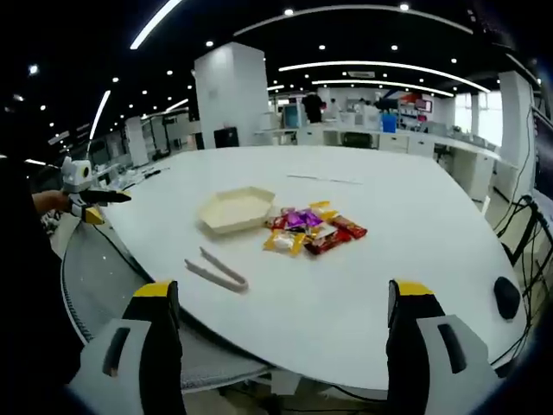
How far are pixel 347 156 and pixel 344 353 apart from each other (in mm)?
908

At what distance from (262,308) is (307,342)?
0.271ft

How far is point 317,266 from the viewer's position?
29.0 centimetres

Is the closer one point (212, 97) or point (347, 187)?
point (347, 187)

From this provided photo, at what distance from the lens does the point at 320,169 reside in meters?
0.729

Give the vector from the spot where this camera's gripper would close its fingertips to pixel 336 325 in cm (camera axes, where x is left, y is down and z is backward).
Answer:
(-6.1, 10.2, -6.3)

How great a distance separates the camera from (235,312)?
22.3 cm

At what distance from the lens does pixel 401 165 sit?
0.730 meters

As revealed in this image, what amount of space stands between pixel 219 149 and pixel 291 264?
4.960 ft

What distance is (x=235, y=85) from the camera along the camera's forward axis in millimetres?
2628

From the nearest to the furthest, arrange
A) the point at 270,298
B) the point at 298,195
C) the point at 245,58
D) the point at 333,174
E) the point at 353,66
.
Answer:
the point at 270,298 → the point at 298,195 → the point at 333,174 → the point at 245,58 → the point at 353,66

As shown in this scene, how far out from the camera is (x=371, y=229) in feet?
1.172

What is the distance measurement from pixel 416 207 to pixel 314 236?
0.322 metres

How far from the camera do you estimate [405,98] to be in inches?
165.15

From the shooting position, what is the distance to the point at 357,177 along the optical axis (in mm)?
622

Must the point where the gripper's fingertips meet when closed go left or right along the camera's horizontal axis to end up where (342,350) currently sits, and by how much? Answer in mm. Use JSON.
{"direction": "right", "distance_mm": 62}

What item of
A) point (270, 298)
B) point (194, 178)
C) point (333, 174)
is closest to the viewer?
point (270, 298)

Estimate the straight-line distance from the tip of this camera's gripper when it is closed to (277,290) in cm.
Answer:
14.9

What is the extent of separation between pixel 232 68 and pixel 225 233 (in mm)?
3289

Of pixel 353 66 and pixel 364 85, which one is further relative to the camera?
pixel 364 85

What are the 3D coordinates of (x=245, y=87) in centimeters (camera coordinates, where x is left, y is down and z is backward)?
(64.5, -213.6, -284.2)

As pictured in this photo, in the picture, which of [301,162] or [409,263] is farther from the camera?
[301,162]

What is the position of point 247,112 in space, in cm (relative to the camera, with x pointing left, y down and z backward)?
(60.3, -164.9, -299.4)

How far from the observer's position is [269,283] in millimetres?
271

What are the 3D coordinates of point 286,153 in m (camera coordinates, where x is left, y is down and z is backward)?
(-0.033, -0.298, -1.057)

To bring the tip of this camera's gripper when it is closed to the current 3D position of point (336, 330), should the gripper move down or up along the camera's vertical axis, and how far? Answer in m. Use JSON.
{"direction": "down", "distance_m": 0.106}

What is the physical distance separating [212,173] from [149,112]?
6.272 meters
